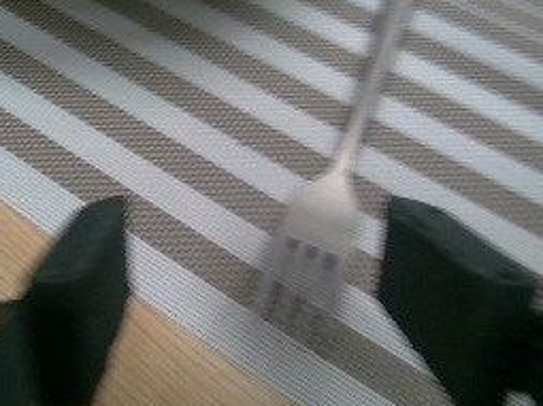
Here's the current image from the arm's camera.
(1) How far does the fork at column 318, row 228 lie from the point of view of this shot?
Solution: 0.146 m
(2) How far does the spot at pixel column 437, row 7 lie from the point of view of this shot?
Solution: 0.190 m
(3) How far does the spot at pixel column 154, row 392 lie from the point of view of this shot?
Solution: 0.121 m
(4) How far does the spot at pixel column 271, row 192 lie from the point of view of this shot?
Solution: 0.149 m
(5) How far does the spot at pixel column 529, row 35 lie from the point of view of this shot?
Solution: 0.189 m
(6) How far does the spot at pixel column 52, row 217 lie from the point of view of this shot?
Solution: 0.136 m
